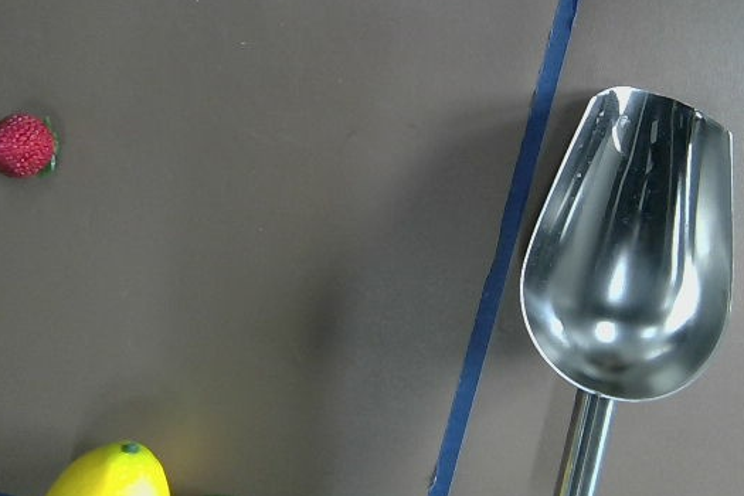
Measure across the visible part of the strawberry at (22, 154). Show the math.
Physical span ≈ 3.1 cm
Edge pixels: (14, 115), (27, 176)
Apparent span = √((27 − 14)² + (176 − 115)²) = 62 px
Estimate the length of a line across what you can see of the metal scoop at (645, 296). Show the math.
Physical span ≈ 9.5 cm
Edge pixels: (522, 296), (730, 296)
Apparent span = 730 − 522 = 208 px
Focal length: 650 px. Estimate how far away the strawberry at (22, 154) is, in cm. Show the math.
Depth = focal length × physical span ÷ apparent span = 650 × 3.1 ÷ 62 = 32.5 cm
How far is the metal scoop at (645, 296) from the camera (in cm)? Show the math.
Depth = focal length × physical span ÷ apparent span = 650 × 9.5 ÷ 208 = 29.7 cm
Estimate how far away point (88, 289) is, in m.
0.352
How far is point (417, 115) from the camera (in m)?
0.338
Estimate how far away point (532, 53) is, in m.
0.333
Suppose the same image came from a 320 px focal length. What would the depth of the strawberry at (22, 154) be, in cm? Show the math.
Depth = focal length × physical span ÷ apparent span = 320 × 3.1 ÷ 62 = 16.0 cm
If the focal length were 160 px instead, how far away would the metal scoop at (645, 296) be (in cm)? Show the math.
Depth = focal length × physical span ÷ apparent span = 160 × 9.5 ÷ 208 = 7.3 cm
